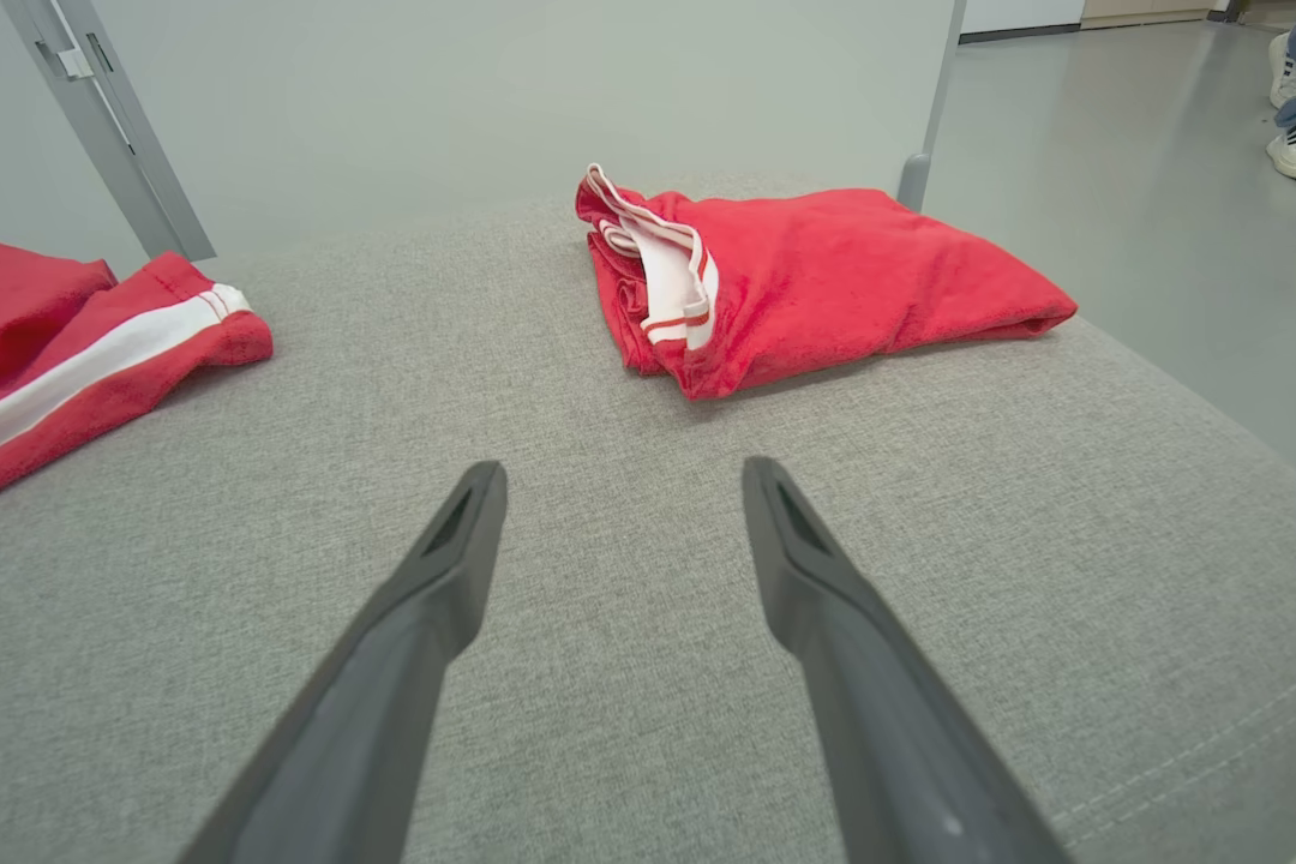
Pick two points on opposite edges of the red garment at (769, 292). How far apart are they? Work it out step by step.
True span ≈ 22.5 cm
Endpoints: (598, 277), (1063, 320)
Span in pixels = √((1063 − 598)² + (320 − 277)²) = 467 px
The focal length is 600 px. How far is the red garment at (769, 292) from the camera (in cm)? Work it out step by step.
Depth = focal length × true span / span in pixels = 600 × 22.5 / 467 = 28.9 cm
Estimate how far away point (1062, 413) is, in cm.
24.3
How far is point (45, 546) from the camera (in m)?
0.211
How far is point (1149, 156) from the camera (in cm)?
193.6
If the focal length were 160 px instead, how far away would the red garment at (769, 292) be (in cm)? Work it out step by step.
Depth = focal length × true span / span in pixels = 160 × 22.5 / 467 = 7.7 cm
